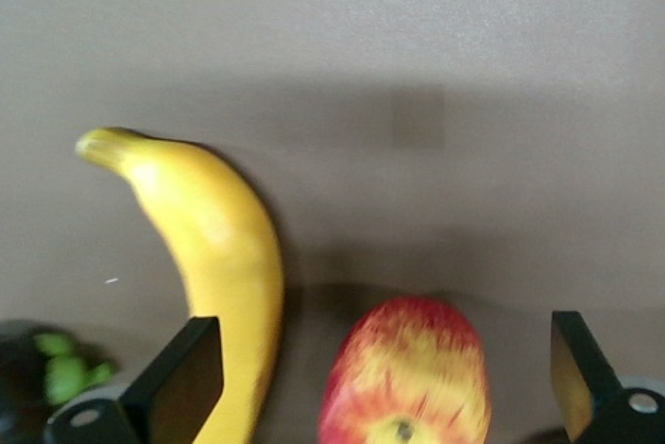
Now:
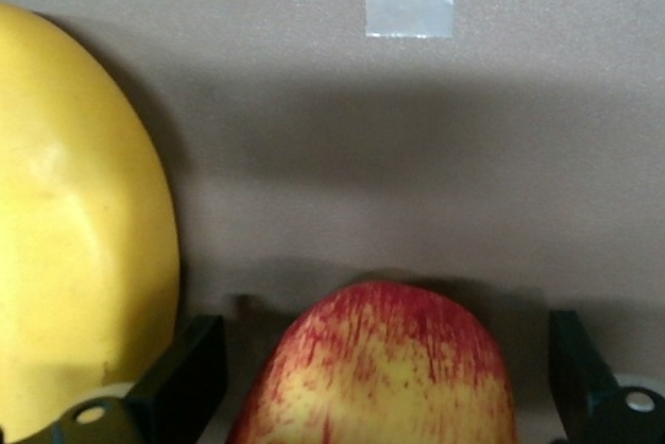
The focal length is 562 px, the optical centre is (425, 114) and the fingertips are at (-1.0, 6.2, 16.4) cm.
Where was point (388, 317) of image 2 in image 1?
[413, 316]
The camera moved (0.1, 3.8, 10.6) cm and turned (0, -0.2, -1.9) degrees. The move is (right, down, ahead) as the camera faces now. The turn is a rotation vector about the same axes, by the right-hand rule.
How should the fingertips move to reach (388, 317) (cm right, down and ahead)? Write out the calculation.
In image 1: (413, 316)
Lens distortion: small, but the parallax is too slight for a reliable depth
Depth ≈ 13.0 cm
Right of the camera = (x - centre x) · depth / focal length = (388 - 425) · 13.0 / 562 = -0.9 cm
Down from the camera = (y - centre y) · depth / focal length = (317 - 114) · 13.0 / 562 = 4.7 cm
From the fingertips = (right, down, depth) - fingertips = (-0.9, 4.7, 13.0) - (-1.0, 6.2, 16.4) = (0.1, -1.5, -3.4) cm
Between the fingers? maybe
